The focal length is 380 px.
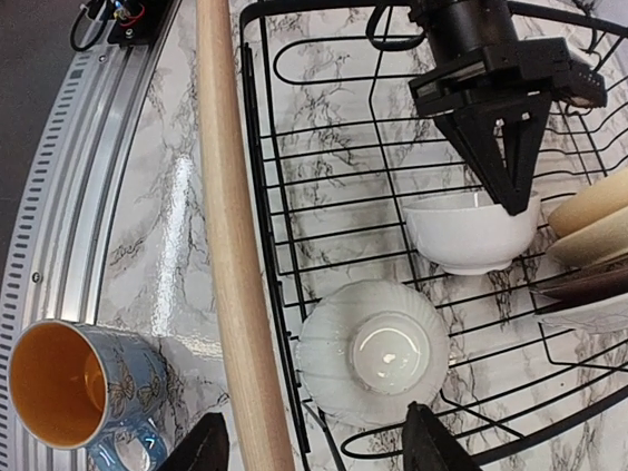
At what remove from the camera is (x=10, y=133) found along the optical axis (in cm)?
36.2

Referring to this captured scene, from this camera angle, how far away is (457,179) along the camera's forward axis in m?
0.374

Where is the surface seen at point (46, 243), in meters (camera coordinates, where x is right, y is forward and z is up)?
(-0.274, 0.327, -0.008)

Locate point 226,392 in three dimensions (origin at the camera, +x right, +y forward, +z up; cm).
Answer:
(-7.4, 30.2, -13.3)

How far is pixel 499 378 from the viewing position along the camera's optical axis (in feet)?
1.040

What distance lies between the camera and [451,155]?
15.03 inches

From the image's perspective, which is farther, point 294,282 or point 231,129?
point 294,282

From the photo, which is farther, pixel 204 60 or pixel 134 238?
pixel 134 238

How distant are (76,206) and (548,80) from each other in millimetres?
414

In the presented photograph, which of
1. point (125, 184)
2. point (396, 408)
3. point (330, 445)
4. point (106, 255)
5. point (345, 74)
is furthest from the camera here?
point (345, 74)

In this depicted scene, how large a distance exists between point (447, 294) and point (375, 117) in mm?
195

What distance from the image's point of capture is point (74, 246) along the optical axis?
32.8 centimetres

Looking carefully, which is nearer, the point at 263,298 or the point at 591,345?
the point at 263,298

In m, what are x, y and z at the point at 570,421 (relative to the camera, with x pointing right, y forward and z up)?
(0.148, 0.168, -0.106)

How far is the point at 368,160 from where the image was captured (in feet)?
1.223

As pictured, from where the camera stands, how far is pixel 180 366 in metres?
0.305

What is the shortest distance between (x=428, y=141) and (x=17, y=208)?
455mm

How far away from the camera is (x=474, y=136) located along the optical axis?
0.203 m

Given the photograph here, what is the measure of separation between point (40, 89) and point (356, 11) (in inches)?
16.71

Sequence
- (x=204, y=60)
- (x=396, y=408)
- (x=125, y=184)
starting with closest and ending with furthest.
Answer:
1. (x=204, y=60)
2. (x=396, y=408)
3. (x=125, y=184)

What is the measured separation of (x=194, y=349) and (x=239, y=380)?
0.209 metres

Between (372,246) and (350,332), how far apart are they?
12.5cm

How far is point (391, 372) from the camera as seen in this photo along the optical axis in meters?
0.228
